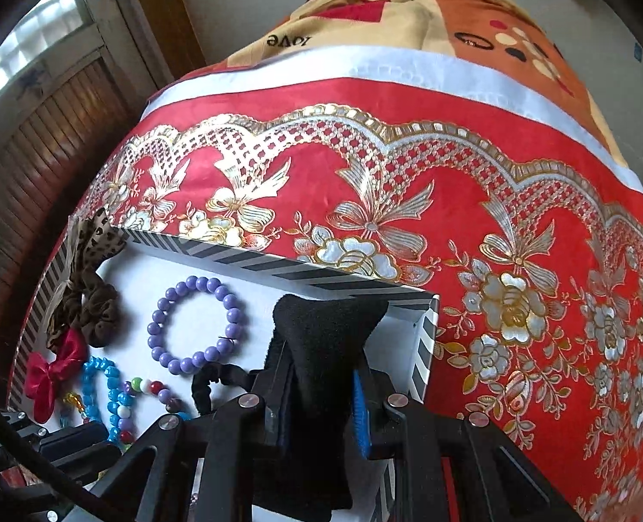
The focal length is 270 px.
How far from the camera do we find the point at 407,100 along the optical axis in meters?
0.180

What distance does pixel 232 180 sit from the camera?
0.676 feet

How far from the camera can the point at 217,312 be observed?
152mm

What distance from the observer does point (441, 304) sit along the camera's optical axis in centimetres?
14.1

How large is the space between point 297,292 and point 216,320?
5.3cm

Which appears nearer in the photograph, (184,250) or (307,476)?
(307,476)

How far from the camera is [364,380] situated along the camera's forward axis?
0.086 metres

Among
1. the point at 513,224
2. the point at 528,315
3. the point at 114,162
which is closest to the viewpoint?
the point at 528,315

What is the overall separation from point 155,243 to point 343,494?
18.6 centimetres

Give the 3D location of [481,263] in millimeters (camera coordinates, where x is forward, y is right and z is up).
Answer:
(149, 103, 0)

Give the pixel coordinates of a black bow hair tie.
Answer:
(316, 348)

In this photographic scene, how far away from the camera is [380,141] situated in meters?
0.181

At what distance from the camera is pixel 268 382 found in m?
0.084

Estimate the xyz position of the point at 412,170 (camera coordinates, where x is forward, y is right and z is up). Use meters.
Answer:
(0.175, 0.065, 0.066)

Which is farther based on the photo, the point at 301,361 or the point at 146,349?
the point at 146,349

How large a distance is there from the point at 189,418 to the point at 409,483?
0.418 ft

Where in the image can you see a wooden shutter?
[37, 158]

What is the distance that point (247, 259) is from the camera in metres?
0.136
